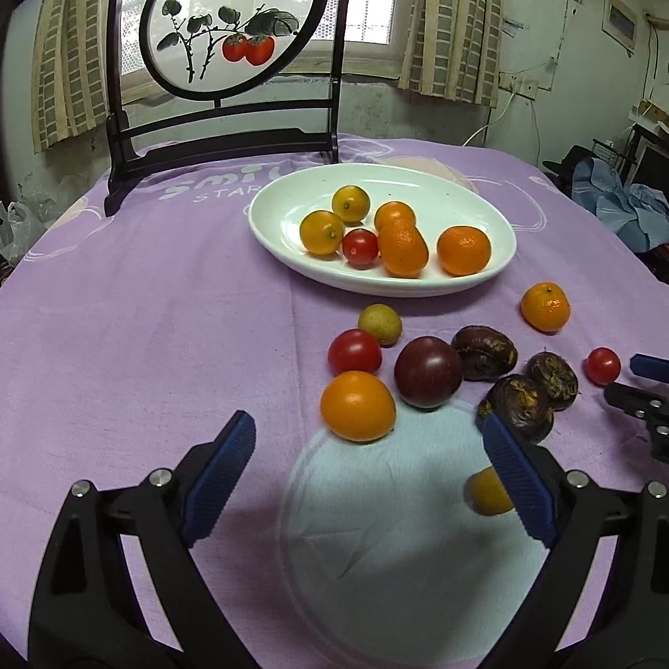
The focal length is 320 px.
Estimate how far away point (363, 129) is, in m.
0.941
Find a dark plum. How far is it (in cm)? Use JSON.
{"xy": [428, 372], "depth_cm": 15.9}
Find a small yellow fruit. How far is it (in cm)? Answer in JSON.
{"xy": [489, 492], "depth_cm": 12.7}
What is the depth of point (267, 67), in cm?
28.8
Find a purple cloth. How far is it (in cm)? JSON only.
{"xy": [137, 335], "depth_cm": 18.4}
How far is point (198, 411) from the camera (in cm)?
15.7
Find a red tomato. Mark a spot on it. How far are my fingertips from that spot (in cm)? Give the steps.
Where the fingertips would meet: at (366, 408), depth ≈ 13.1 cm
Red tomato: at (354, 351), depth ≈ 17.2 cm
Ahead = object depth − fingertip depth = 17.2 − 13.1 = 4.1 cm
Right of the fingertips ≈ -0.7 cm
Down from the fingertips ≈ -2.1 cm
Total distance = √(ahead² + right² + down²) = √(4.1² + (-0.7)² + (-2.1)²) = 4.7 cm
